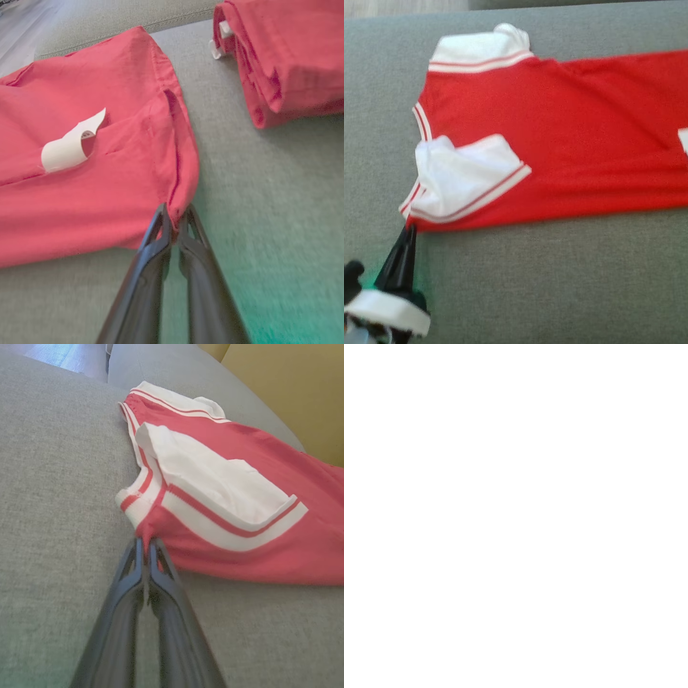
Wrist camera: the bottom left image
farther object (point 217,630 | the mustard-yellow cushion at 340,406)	The mustard-yellow cushion at 340,406
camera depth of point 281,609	0.15 m
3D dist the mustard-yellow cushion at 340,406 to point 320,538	0.74 m
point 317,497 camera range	0.29 m
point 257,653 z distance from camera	0.12 m
